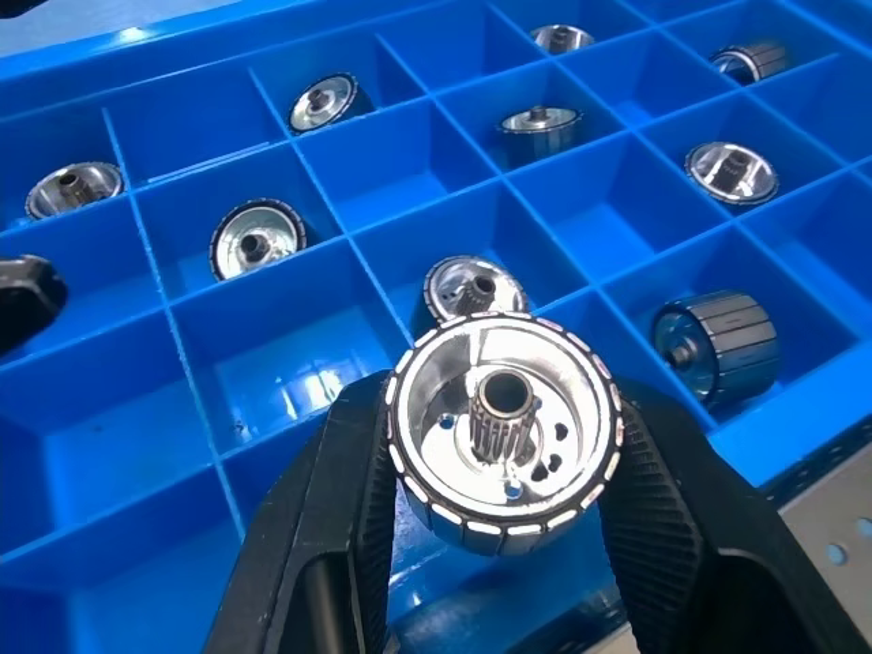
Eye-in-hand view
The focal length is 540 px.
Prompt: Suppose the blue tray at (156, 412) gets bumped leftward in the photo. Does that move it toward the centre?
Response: No

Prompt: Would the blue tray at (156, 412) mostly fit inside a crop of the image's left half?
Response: Yes

